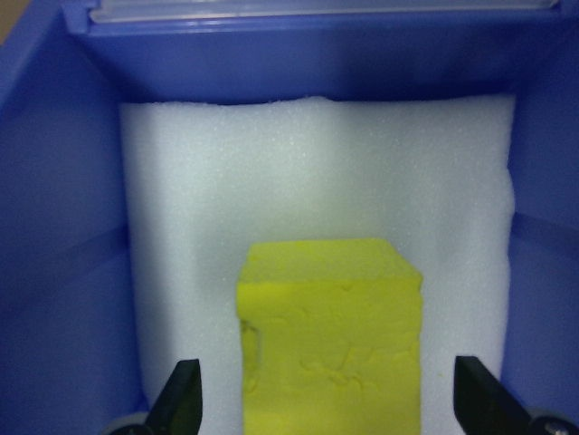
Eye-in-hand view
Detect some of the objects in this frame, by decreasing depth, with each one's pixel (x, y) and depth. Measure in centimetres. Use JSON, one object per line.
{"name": "white foam sheet", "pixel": [205, 183], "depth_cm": 18.6}
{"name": "blue plastic bin", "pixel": [69, 364], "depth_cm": 14.5}
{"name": "yellow foam block", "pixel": [330, 330], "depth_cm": 13.2}

